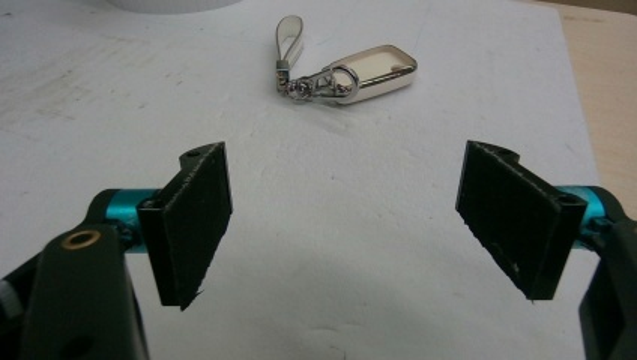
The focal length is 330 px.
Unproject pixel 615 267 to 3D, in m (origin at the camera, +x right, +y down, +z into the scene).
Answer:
(0.057, 0.017, 0.063)

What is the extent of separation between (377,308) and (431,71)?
7.45 inches

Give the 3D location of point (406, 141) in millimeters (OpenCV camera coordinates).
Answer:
(52, -22, 193)

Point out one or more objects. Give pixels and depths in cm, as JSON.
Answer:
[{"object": "shiny metal key fob", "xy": [368, 74], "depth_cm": 22.2}]

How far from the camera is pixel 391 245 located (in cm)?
14.6

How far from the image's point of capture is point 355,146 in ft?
0.62

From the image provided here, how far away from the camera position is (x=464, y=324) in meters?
0.12

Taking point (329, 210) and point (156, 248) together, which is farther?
point (329, 210)

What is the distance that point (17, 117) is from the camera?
20.3 cm

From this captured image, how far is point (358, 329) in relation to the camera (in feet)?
0.40

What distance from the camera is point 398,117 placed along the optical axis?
208 mm

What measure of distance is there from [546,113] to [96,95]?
30.1 centimetres

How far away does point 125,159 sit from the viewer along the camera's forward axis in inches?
7.07

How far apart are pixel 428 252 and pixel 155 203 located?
0.375 feet

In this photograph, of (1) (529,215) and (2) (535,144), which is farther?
(2) (535,144)

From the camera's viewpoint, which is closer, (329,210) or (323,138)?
(329,210)

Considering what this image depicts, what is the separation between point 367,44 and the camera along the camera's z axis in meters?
0.27

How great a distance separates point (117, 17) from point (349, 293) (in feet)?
1.09
